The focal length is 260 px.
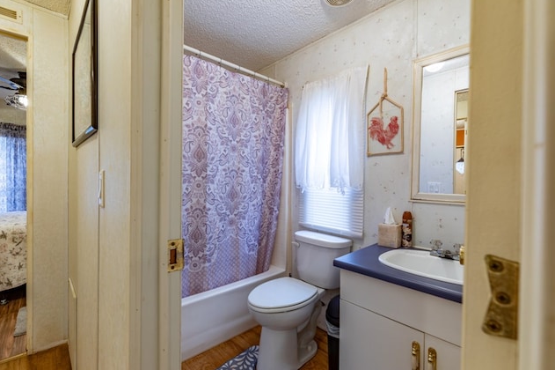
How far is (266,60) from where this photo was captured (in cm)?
232

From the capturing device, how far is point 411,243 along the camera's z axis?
1.50 metres

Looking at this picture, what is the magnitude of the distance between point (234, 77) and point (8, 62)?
8.39 feet

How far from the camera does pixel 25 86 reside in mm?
2845

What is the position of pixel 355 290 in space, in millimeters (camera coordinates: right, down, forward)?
(385, 518, 1266)

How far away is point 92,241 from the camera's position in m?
1.06

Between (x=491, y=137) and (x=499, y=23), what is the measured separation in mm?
102

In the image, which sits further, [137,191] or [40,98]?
[40,98]

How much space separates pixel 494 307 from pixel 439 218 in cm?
138

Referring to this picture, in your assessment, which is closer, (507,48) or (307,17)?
(507,48)

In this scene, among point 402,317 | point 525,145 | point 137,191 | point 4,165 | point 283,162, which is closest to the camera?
point 525,145

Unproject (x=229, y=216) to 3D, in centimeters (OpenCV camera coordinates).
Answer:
(-37, 24, 193)

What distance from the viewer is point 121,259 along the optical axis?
2.26ft

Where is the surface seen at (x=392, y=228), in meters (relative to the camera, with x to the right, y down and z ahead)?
(0.68, 0.26, 1.52)

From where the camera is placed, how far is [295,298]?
1.58 m

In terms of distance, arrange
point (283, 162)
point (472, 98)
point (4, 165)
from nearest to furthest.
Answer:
point (472, 98) < point (283, 162) < point (4, 165)

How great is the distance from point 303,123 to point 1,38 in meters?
2.60

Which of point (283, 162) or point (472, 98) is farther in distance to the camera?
point (283, 162)

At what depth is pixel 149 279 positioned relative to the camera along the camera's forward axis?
0.63 m

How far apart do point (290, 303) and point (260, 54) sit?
77.4 inches

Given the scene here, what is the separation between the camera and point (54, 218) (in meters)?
1.77

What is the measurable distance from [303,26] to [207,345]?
233 centimetres

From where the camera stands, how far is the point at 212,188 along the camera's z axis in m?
1.83
